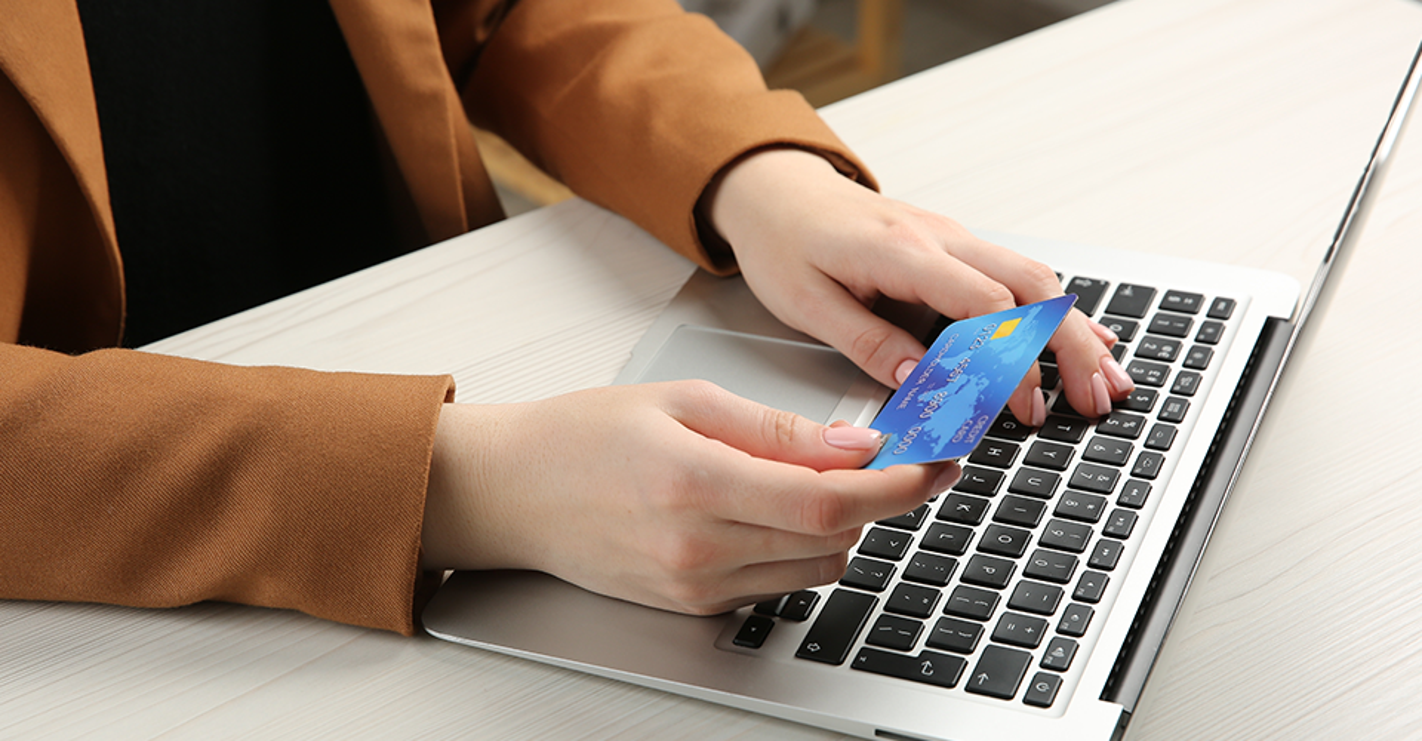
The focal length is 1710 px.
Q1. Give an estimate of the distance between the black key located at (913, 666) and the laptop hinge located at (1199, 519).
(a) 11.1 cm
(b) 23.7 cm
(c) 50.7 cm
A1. a

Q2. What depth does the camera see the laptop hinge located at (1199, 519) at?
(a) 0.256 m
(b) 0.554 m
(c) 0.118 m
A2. b

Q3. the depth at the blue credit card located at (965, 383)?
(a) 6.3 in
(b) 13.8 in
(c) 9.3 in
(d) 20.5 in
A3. d

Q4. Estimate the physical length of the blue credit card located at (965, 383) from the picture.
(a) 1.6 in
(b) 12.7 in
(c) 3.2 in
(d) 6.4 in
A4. c

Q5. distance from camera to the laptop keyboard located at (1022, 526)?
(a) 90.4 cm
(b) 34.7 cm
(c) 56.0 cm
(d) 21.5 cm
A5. c

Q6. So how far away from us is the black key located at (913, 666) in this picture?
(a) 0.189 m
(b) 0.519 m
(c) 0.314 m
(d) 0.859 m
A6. b

